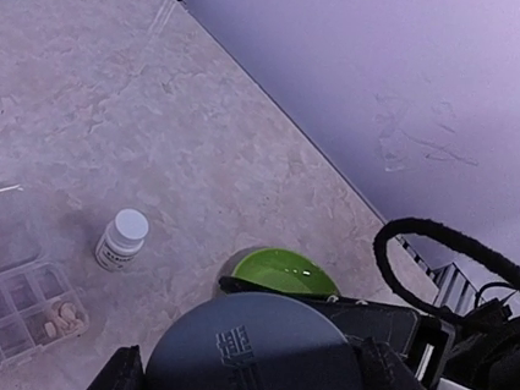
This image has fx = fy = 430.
Operator: If a robot sorting these two by position mixed up its rule and ordered them right-to-left instead of left-to-right, which comes first, the dark round cap at (251, 369) or the small white bottle at (120, 241)?
Robot: the dark round cap
Operator: If a laser dot intended for the dark round cap at (251, 369) fell on the small white bottle at (120, 241), would the dot be off to the right or left of where it should be?
Robot: left
